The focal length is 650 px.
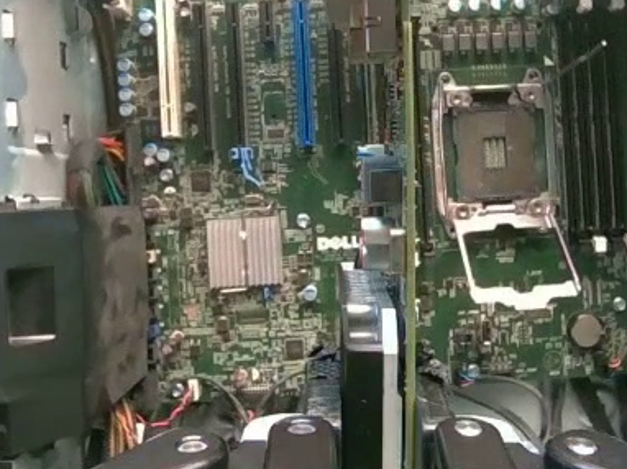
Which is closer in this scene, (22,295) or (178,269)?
(22,295)

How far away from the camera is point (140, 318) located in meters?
0.364

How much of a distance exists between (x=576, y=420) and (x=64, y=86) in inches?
14.59

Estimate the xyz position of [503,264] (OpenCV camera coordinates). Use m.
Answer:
(0.119, 0.019, 0.402)

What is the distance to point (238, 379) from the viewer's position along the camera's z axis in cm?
40.5

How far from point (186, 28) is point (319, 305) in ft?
0.622

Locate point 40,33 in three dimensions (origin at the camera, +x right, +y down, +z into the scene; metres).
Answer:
(-0.132, -0.098, 0.311)

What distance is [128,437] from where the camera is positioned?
33.9cm

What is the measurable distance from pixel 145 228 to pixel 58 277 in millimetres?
125

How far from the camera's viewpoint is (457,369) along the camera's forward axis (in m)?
0.400

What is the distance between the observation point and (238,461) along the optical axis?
0.106 metres

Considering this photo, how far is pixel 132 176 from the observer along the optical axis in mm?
382

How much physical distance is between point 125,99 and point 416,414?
0.317 m

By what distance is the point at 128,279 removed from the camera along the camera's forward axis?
345 mm

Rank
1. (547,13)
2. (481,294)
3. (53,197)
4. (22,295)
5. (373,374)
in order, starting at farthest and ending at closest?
(547,13) → (481,294) → (53,197) → (22,295) → (373,374)

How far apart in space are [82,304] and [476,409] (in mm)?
248

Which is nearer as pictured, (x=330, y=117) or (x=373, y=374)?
(x=373, y=374)

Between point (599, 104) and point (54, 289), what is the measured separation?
0.327 m

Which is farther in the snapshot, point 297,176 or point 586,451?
point 297,176

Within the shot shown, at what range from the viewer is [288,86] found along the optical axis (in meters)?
0.396

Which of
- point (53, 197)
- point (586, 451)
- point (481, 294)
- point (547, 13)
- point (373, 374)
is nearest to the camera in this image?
point (586, 451)

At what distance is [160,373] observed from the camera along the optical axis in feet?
1.338

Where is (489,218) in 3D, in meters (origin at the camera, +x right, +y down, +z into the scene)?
(0.108, -0.010, 0.391)
